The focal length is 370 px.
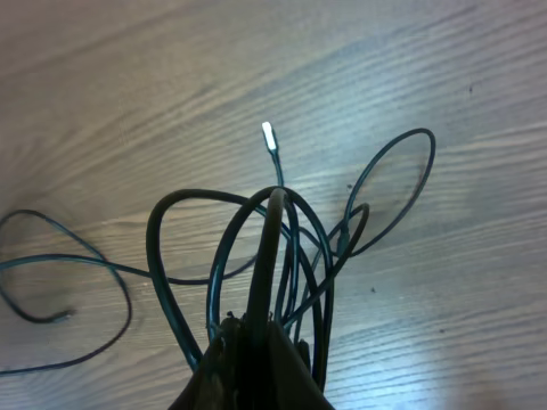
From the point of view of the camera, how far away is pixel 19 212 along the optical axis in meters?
0.467

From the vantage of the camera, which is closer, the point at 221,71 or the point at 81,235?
the point at 221,71

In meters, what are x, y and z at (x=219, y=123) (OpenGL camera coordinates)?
(-0.059, 0.089, -0.402)

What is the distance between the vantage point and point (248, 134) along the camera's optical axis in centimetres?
39.6

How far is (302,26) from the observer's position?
1.232 ft

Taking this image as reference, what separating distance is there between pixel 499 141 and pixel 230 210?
0.271 m

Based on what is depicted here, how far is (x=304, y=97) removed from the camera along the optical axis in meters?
0.380

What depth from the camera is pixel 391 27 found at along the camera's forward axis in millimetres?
358

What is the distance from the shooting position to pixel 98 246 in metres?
0.446

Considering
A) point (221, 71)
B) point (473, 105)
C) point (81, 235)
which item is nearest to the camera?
point (473, 105)

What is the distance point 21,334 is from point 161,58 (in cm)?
40.7

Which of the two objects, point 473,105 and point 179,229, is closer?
point 473,105

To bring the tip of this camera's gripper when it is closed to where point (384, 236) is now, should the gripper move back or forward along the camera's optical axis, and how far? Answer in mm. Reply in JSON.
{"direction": "forward", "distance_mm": 281}

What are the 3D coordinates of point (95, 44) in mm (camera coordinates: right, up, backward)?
(-211, 189, -426)

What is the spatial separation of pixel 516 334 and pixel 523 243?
88 millimetres

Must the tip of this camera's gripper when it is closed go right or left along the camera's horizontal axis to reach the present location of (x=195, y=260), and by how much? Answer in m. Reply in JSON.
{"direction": "left", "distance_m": 0.086}

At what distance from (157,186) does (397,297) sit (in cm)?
28.7

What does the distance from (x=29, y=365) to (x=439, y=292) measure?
52.3 cm

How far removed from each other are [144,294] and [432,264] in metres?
0.323

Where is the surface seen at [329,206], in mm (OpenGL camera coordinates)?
(58, -2, -384)

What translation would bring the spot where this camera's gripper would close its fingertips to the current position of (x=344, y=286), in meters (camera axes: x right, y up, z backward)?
(0.077, -0.050, -0.293)

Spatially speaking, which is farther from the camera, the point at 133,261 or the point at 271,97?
the point at 133,261

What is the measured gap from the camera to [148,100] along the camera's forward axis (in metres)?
0.417

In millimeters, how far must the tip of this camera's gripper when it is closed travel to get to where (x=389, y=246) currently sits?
305

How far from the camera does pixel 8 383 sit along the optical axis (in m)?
0.494

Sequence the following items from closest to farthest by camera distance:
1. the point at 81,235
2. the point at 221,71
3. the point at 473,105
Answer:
the point at 473,105 → the point at 221,71 → the point at 81,235

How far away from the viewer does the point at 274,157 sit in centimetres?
39.0
